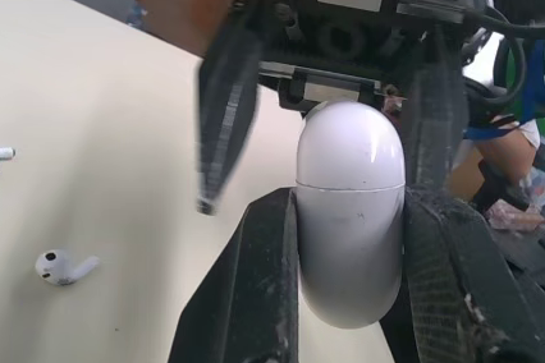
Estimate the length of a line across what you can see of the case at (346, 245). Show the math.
Actual size: about 4.2 cm
Endpoints: (343, 327), (353, 102)
Apparent size = sqrt((353 - 343)^2 + (327 - 102)^2) = 225 px
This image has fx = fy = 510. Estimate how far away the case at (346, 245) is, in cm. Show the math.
Distance from the camera = focal length * actual size / apparent size = 510 * 4.2 / 225 = 9.5 cm
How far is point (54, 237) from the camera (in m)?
0.253
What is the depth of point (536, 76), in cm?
32.9
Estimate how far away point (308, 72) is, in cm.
16.6
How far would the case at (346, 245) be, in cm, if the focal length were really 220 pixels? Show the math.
Distance from the camera = focal length * actual size / apparent size = 220 * 4.2 / 225 = 4.1 cm
